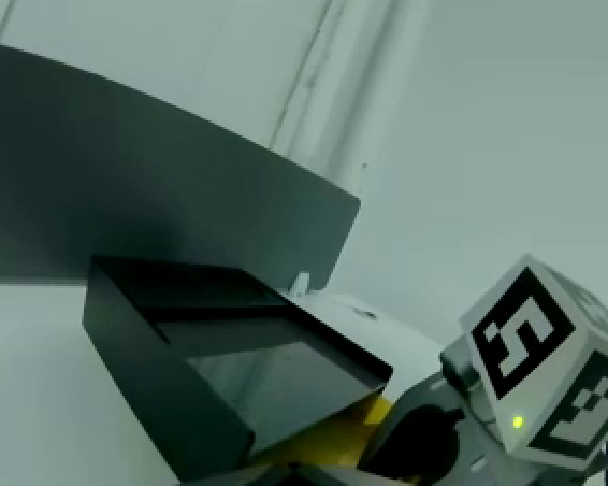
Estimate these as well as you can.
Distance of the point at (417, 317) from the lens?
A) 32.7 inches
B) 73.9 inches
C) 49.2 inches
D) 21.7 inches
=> A) 32.7 inches
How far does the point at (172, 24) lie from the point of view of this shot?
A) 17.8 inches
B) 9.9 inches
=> A) 17.8 inches
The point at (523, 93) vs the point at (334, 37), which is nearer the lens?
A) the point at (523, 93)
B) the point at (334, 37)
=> B) the point at (334, 37)
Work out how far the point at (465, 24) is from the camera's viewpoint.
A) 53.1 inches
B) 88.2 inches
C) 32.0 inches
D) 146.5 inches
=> C) 32.0 inches
